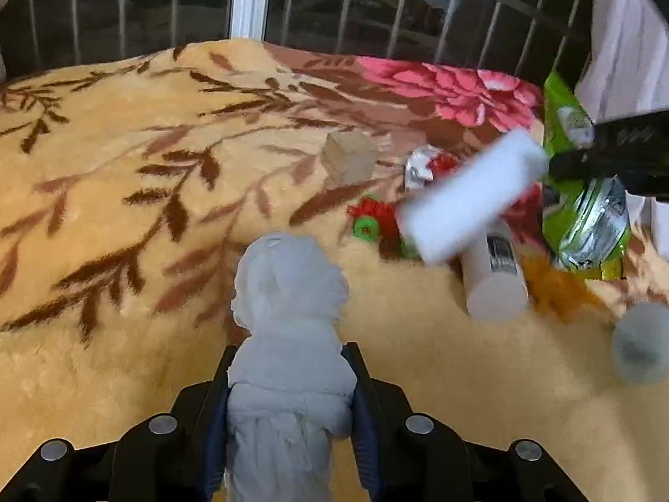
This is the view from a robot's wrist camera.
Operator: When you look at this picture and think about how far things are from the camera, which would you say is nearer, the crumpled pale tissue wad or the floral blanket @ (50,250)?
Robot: the crumpled pale tissue wad
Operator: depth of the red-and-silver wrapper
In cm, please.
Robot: 32.2 cm
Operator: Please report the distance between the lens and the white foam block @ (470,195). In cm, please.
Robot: 18.7 cm
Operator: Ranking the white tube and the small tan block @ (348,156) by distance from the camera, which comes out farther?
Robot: the small tan block
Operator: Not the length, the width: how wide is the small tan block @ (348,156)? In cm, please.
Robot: 5.4 cm
